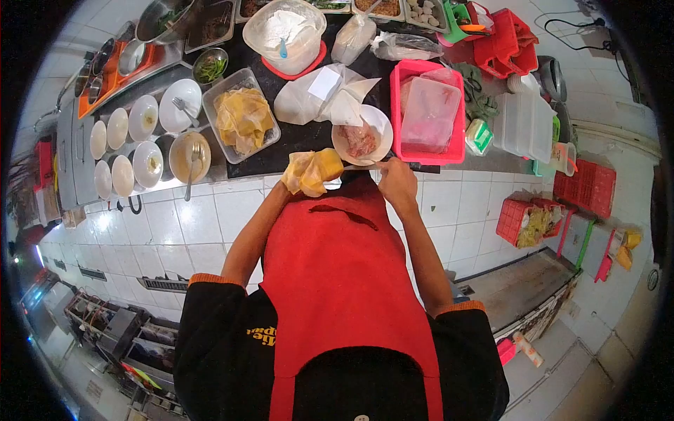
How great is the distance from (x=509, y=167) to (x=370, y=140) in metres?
0.658

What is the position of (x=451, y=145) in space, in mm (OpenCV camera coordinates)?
(361, -221, 598)

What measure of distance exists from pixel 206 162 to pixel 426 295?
700 mm

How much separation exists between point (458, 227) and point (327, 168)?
5.671 feet

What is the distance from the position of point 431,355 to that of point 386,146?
531 millimetres

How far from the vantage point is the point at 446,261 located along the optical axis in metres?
1.893

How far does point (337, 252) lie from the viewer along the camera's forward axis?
0.349m

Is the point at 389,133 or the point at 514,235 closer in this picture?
the point at 389,133

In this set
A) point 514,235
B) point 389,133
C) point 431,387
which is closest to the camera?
point 431,387

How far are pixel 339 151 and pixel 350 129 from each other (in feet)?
0.222

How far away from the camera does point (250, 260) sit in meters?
0.441

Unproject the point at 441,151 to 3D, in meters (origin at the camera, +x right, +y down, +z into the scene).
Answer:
(0.340, -0.208, 0.631)

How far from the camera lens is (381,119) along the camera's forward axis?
56.5 centimetres

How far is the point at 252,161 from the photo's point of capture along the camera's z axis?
59.4cm

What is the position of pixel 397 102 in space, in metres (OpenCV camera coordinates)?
(0.155, -0.293, 0.496)

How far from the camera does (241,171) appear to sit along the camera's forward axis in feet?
1.965

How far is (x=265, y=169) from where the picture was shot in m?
0.618

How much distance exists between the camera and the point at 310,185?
560 mm

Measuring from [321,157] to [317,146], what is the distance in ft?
0.167

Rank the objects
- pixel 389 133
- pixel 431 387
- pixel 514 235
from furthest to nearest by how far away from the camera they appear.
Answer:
pixel 514 235
pixel 389 133
pixel 431 387

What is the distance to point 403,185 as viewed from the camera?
44.2cm

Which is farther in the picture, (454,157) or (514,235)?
(514,235)
